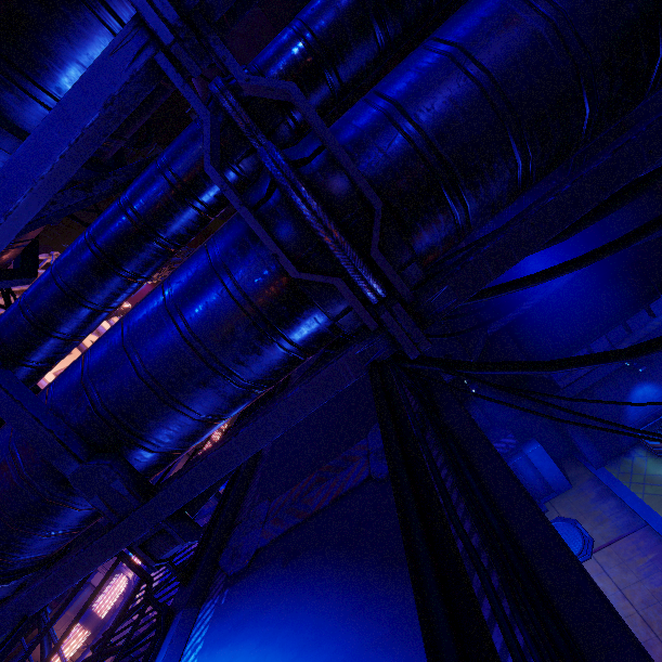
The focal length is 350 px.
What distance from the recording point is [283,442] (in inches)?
253

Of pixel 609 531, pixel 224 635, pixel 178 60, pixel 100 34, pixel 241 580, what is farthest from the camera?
pixel 609 531

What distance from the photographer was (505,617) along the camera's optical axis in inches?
42.1

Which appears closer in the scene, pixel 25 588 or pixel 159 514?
pixel 159 514

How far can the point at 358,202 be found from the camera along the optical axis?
2.21m

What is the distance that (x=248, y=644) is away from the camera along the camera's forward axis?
9.82 feet

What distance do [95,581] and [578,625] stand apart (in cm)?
2162

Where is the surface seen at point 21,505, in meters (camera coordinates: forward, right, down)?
(2.97, -2.68, 1.51)

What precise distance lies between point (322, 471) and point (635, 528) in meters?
15.1

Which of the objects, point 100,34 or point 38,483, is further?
point 38,483

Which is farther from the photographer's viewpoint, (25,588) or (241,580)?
(241,580)

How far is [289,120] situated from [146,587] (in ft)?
16.6

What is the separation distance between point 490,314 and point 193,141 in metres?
14.6

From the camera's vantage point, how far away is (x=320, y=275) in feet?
7.05

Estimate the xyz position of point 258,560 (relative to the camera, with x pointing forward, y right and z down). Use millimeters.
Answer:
(3906, -820, 2595)

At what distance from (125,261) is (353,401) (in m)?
3.91

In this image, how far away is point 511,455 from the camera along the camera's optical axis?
51.7 ft

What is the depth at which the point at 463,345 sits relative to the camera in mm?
14058

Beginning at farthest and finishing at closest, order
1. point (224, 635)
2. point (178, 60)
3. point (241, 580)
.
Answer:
point (241, 580) > point (224, 635) > point (178, 60)

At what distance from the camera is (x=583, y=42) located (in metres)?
2.03

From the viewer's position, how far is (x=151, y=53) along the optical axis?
1.87 metres

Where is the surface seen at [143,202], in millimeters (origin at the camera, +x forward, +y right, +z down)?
(3025, -1644, -1131)

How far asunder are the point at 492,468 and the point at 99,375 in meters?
3.13
